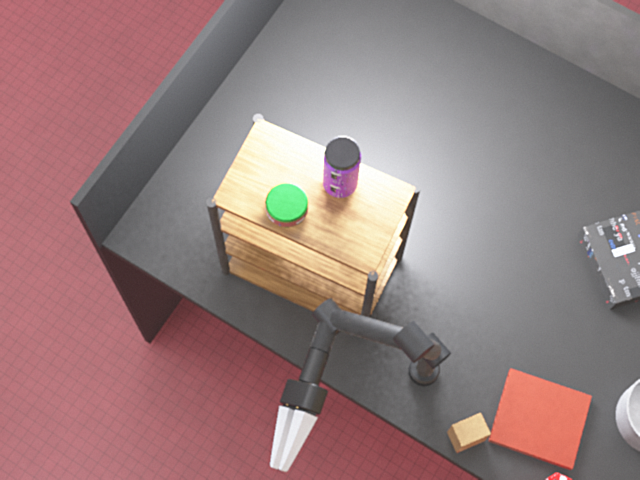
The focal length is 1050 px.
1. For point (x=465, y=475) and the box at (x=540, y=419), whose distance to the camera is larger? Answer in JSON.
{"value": "point (x=465, y=475)"}
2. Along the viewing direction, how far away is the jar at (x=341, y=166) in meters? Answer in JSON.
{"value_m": 1.97}
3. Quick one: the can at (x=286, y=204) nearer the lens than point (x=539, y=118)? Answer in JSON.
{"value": true}
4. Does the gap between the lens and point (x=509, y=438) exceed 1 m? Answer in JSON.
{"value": true}
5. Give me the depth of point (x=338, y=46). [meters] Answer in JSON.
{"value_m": 2.71}
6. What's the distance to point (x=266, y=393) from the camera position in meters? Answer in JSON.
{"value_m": 3.29}
